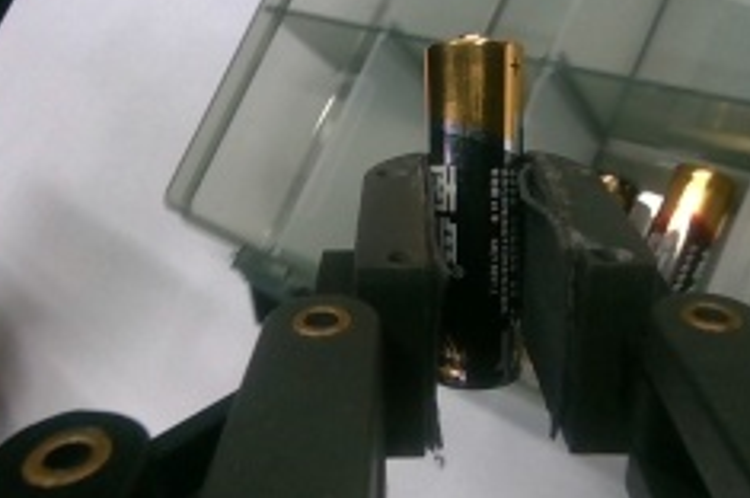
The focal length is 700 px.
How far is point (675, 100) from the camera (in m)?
0.136
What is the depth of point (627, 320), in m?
0.076
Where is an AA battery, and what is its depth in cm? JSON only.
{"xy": [473, 65], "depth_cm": 8.2}
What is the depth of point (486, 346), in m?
0.088
